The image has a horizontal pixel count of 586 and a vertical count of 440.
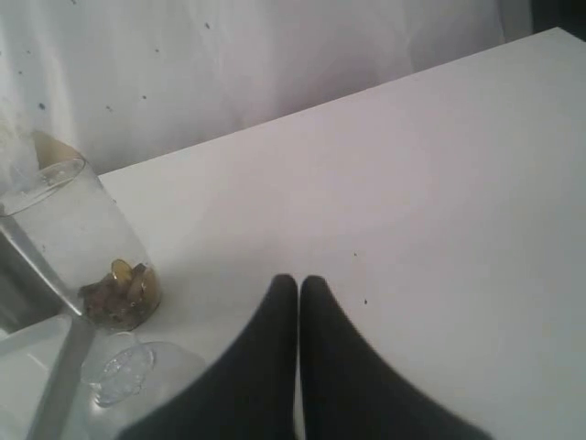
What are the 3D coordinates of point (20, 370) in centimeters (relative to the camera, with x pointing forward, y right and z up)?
(43.1, -25.7, -16.2)

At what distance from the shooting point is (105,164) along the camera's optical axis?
87.8 cm

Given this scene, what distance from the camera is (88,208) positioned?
0.382 meters

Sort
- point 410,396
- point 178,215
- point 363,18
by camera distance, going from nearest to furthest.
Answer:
point 410,396 → point 178,215 → point 363,18

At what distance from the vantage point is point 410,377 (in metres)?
0.287

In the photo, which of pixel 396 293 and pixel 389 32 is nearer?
pixel 396 293

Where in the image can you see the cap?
[120, 371]

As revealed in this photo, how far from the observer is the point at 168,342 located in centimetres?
39.3

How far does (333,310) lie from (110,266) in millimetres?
350

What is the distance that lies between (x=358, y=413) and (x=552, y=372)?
25.0cm

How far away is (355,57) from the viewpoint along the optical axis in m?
0.754

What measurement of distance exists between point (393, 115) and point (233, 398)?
1.913 feet

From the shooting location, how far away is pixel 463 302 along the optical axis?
31.9cm

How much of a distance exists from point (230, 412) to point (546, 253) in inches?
13.04

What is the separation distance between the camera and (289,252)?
0.439 metres

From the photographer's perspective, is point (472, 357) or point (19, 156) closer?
point (472, 357)

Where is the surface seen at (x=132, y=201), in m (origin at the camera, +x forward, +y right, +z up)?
(0.686, -0.242, -0.002)

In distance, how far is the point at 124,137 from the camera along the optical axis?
0.846 m

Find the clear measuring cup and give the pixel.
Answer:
(78, 248)
